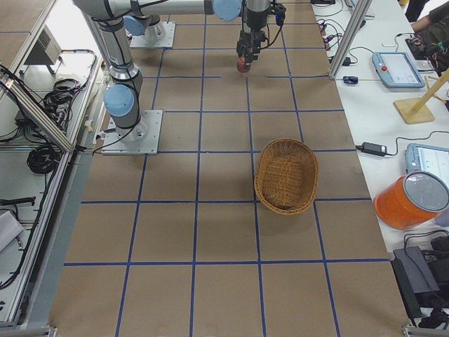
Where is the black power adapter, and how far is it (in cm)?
(368, 148), 125.4 cm
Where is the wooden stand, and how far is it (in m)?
(416, 110), 1.363 m
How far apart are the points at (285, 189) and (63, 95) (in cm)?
213.1
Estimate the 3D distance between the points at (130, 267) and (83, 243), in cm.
21.0
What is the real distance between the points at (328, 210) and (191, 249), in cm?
56.0
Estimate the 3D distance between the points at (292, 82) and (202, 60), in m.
0.533
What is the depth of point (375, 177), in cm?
119.9
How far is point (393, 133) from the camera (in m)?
1.322
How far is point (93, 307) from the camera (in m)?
0.876
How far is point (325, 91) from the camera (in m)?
1.362
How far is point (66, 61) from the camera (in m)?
2.456
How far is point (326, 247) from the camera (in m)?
0.971
